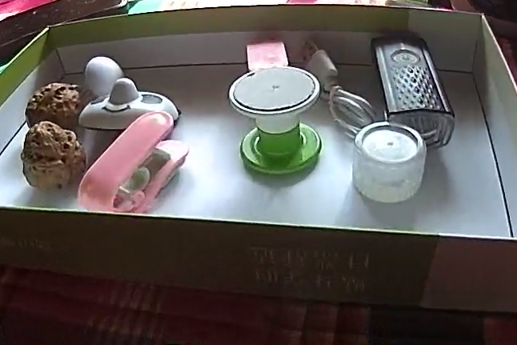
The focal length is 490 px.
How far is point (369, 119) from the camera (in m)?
0.20
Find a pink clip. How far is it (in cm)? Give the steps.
Position in the image: (128, 178)
Endpoints: (108, 146), (160, 190)
Span in pixels = √((160 − 108)² + (190 − 146)²) = 68 px
Real span ≈ 2.6 cm
Depth = focal length × real span / span in pixels = 490 × 2.6 / 68 = 18.7 cm
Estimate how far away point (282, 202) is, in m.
0.18
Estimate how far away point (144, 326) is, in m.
0.16
